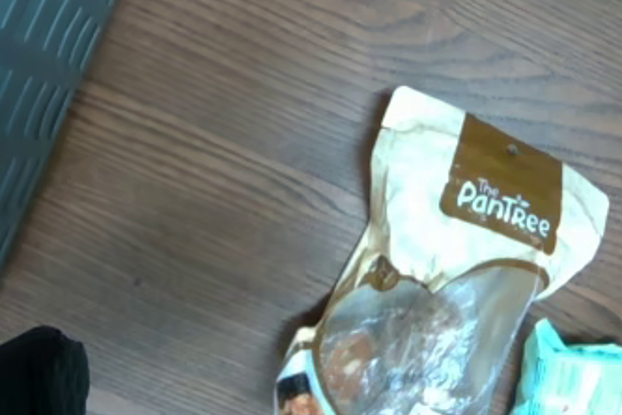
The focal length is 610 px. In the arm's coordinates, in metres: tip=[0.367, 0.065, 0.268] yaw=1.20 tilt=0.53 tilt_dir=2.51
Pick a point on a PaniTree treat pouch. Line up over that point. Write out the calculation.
PaniTree treat pouch: at (488, 215)
Where the gripper would land: (298, 229)
Error right in the picture ≈ 0.100 m
Error up in the picture ≈ 0.011 m
Picture right, in the arm's axes = (cos(yaw), sin(yaw)) = (cos(1.20), sin(1.20)) = (0.362, 0.932)
Picture up, in the arm's axes = (-sin(yaw), cos(yaw)) = (-0.932, 0.362)
Move = error right · picture right + error up · picture up = 0.100 · (0.362, 0.932) + 0.011 · (-0.932, 0.362) = (0.026, 0.097) m
New position = tip + move = (0.367, 0.065) + (0.026, 0.097) = (0.393, 0.162) m
Length of the move = √(0.026² + 0.097²) = 0.100 m
Lined up before the move (within 0.02 m)? 0.100 ≥ 0.02, so no
